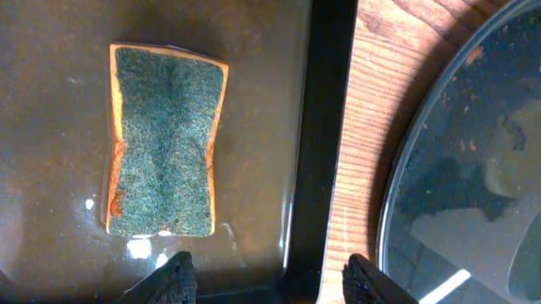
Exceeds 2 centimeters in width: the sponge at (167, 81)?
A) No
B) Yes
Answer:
B) Yes
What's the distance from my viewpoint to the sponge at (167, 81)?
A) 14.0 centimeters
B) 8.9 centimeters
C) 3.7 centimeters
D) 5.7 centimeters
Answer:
A) 14.0 centimeters
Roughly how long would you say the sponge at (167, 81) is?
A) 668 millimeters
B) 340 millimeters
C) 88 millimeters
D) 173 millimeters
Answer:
C) 88 millimeters
